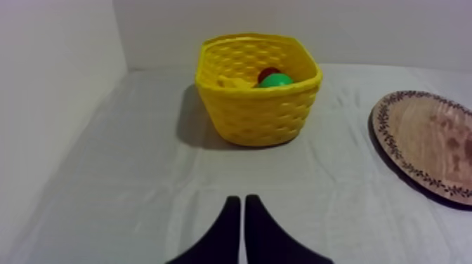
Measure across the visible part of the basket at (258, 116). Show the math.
Actual span ≈ 16.5 cm
Opposite edges: (196, 84), (315, 95)
Apparent span = √((315 − 196)² + (95 − 84)²) = 120 px
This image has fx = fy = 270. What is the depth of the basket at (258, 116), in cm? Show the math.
Depth = focal length × actual span ÷ apparent span = 270 × 16.5 ÷ 120 = 37.1 cm
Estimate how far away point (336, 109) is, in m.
0.472
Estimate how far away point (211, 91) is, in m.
0.343
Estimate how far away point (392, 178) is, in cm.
33.1
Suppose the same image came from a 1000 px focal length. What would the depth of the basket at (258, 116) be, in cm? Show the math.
Depth = focal length × actual span ÷ apparent span = 1000 × 16.5 ÷ 120 = 137.5 cm
